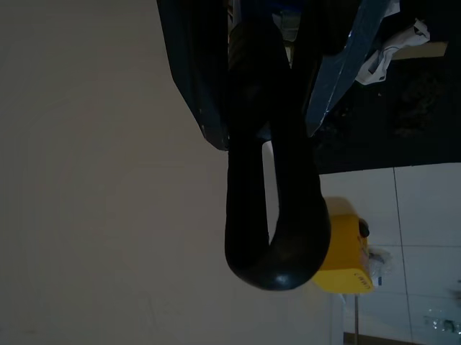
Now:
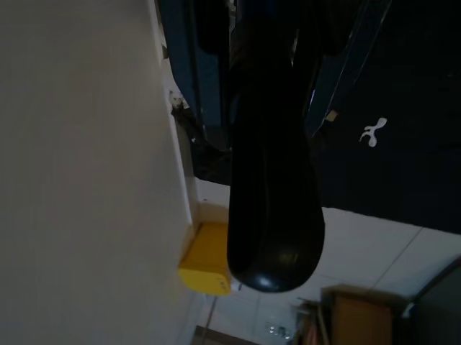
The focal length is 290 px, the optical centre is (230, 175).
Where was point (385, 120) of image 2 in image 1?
out of view
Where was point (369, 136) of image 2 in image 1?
out of view
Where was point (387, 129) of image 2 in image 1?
out of view
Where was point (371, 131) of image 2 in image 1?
out of view
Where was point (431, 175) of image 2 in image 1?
out of view
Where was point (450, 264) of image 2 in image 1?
out of view
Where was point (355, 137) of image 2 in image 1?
out of view
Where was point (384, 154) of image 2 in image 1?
out of view
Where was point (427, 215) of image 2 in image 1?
out of view
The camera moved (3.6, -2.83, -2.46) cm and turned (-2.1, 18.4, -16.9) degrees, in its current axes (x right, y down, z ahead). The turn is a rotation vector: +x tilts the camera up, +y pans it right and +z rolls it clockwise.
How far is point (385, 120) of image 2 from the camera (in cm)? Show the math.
Match in image 1: out of view, so can't triangulate
Estimated depth ≈ 82.1 cm
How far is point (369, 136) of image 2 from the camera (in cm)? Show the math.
Match in image 1: out of view, so can't triangulate
Estimated depth ≈ 86.8 cm
